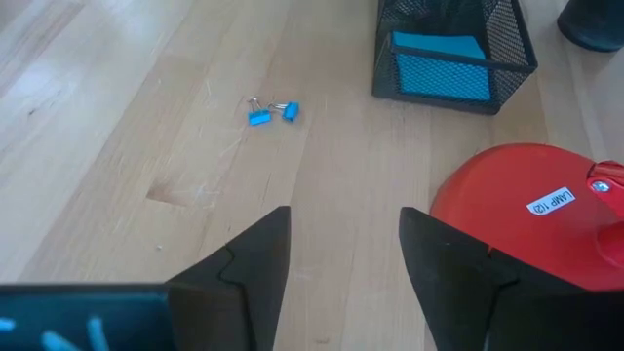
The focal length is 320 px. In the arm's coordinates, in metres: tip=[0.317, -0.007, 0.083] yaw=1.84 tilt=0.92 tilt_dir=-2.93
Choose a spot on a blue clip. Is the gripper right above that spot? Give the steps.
Blue clip: at (258, 115)
Spot straight below the gripper: (314, 291)
Error right in the picture: about -0.042 m
Error up in the picture: about 0.126 m
Picture right, in the arm's axes = (cos(yaw), sin(yaw)) = (cos(1.84), sin(1.84)) = (-0.266, 0.964)
Picture up, in the arm's axes = (-sin(yaw), cos(yaw)) = (-0.964, -0.266)
Move = error right * picture right + error up * picture up = -0.042 * (-0.266, 0.964) + 0.126 * (-0.964, -0.266) = (-0.110, -0.074) m
New position = tip + move = (0.317, -0.007) + (-0.110, -0.074) = (0.207, -0.081) m
Length of the move = sqrt((-0.110)^2 + (-0.074)^2) = 0.133 m
Lined up (within 0.02 m)? 0.133 >= 0.02, so no
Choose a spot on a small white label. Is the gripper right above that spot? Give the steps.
Small white label: at (560, 198)
Spot straight below the gripper: (314, 291)
Error right in the picture: about 0.152 m
Error up in the picture: about 0.051 m
Picture right, in the arm's axes = (cos(yaw), sin(yaw)) = (cos(1.84), sin(1.84)) = (-0.266, 0.964)
Picture up, in the arm's axes = (-sin(yaw), cos(yaw)) = (-0.964, -0.266)
Move = error right * picture right + error up * picture up = 0.152 * (-0.266, 0.964) + 0.051 * (-0.964, -0.266) = (-0.090, 0.133) m
New position = tip + move = (0.317, -0.007) + (-0.090, 0.133) = (0.227, 0.126) m
Length of the move = sqrt((-0.090)^2 + 0.133^2) = 0.161 m
Lined up (within 0.02 m)? 0.161 >= 0.02, so no
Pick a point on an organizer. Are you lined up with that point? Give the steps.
Organizer: at (455, 61)
Spot straight below the gripper: (314, 291)
Error right in the picture: about 0.096 m
Error up in the picture: about 0.145 m
Picture right, in the arm's axes = (cos(yaw), sin(yaw)) = (cos(1.84), sin(1.84)) = (-0.266, 0.964)
Picture up, in the arm's axes = (-sin(yaw), cos(yaw)) = (-0.964, -0.266)
Move = error right * picture right + error up * picture up = 0.096 * (-0.266, 0.964) + 0.145 * (-0.964, -0.266) = (-0.165, 0.054) m
New position = tip + move = (0.317, -0.007) + (-0.165, 0.054) = (0.152, 0.047) m
Length of the move = sqrt((-0.165)^2 + 0.054^2) = 0.174 m
Lined up (within 0.02 m)? 0.174 >= 0.02, so no
